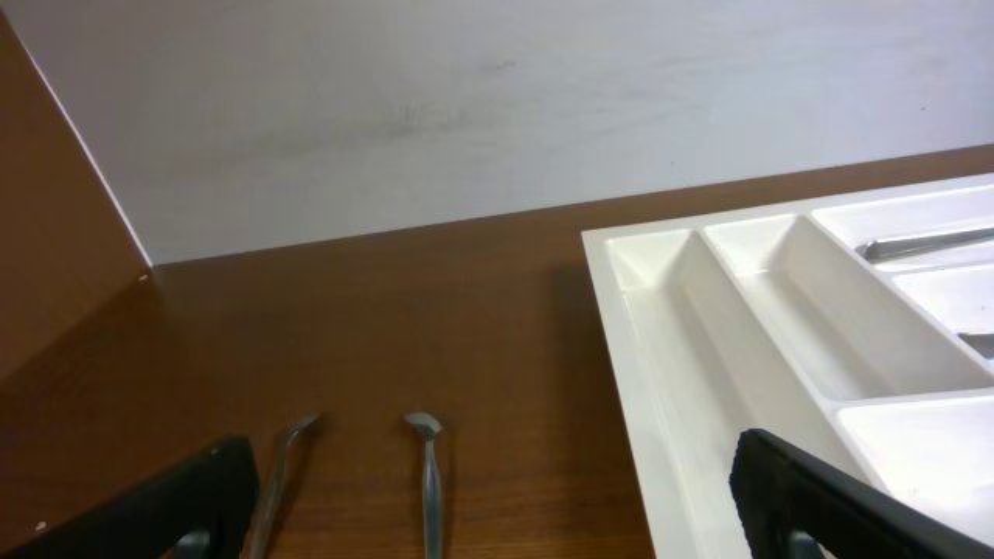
the thin metal utensil at pixel (426, 424) offset left or right:
47mm to the left.
the thin metal utensil at pixel (426, 424) distance from lens:
332mm.
